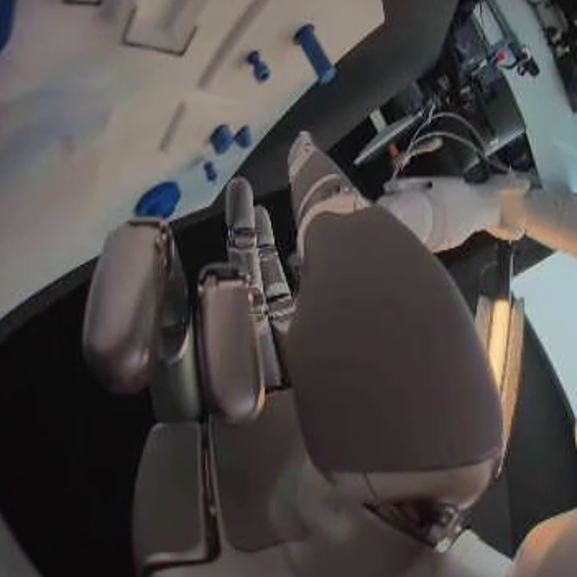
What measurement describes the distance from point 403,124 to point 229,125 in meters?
1.520

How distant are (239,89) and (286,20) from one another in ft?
0.225

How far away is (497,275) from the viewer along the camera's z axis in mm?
448

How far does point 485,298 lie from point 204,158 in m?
0.701

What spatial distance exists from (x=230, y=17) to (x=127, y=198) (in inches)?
7.23

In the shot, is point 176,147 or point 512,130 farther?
point 512,130

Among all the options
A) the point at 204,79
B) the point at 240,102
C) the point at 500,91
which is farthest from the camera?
the point at 500,91

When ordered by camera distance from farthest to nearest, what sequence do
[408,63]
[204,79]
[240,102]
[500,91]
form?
[500,91], [408,63], [240,102], [204,79]

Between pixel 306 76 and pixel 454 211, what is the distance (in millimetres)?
303

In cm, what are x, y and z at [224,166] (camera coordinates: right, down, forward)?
(-10.1, -14.4, 31.0)

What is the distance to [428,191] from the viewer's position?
1.002 ft

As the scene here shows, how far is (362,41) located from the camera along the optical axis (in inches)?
7.69

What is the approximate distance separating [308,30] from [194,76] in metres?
0.099

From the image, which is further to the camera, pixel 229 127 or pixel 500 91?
pixel 500 91

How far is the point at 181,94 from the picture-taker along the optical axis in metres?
0.138

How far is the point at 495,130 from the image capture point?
0.780 m

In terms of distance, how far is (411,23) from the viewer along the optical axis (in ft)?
0.615

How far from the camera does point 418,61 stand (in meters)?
0.326

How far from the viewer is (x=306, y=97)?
26.6cm

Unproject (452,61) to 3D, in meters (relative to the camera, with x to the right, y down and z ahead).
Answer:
(0.423, -0.479, 0.348)

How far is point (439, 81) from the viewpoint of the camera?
0.427 metres

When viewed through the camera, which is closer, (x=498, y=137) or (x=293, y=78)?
(x=293, y=78)

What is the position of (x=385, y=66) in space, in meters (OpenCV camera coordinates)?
(0.165, -0.317, 0.287)
